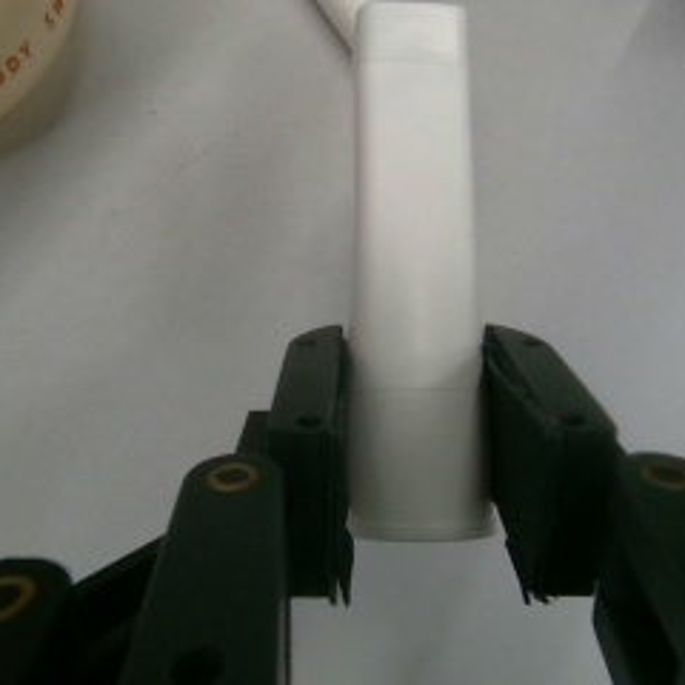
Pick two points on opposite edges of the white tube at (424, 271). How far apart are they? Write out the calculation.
True size ≈ 1.6 cm
Endpoints: (358, 271), (475, 271)
Apparent size = 475 - 358 = 117 px
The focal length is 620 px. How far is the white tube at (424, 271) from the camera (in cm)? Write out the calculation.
Depth = focal length × true size / apparent size = 620 × 1.6 / 117 = 8.5 cm
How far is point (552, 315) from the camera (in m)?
0.162
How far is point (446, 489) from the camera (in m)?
0.080
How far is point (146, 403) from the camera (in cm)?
13.8
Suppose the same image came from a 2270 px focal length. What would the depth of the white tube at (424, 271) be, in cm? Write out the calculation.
Depth = focal length × true size / apparent size = 2270 × 1.6 / 117 = 31.0 cm
